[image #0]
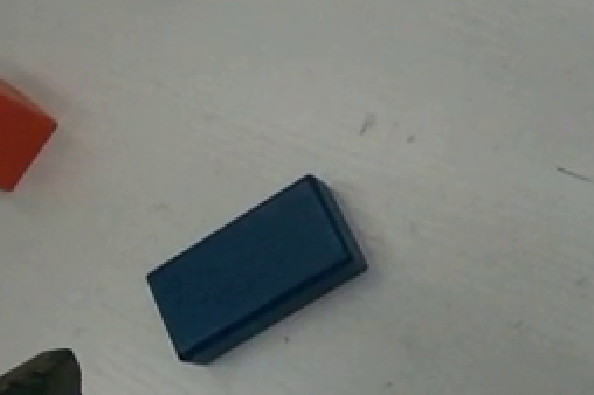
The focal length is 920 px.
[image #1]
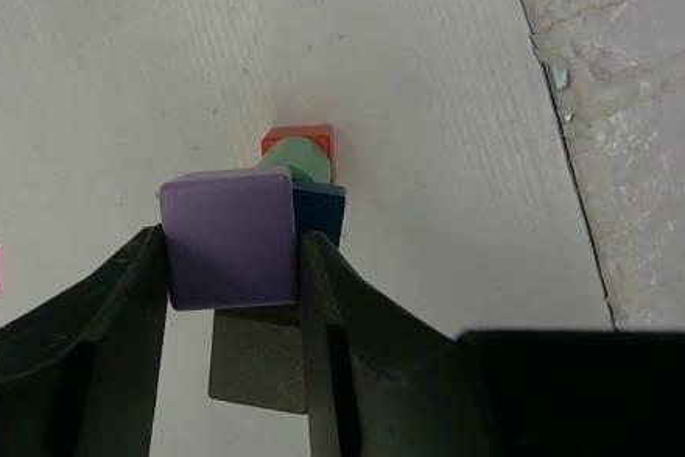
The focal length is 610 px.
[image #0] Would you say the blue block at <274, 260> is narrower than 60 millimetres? Yes.
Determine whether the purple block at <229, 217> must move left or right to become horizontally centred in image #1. right
